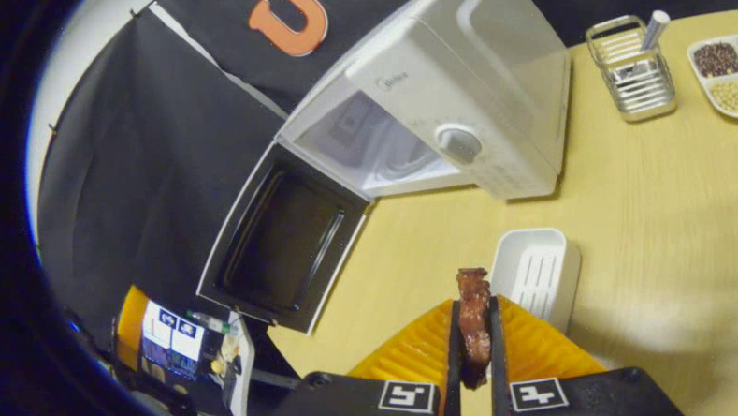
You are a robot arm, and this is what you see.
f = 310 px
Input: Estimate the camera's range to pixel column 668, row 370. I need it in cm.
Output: 10.2
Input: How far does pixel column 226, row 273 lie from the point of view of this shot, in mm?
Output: 492
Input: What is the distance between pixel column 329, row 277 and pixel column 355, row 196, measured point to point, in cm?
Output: 18.7
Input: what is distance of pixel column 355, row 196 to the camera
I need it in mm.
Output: 589
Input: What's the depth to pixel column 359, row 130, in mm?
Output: 602
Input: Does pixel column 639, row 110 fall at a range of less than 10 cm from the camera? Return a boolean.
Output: false
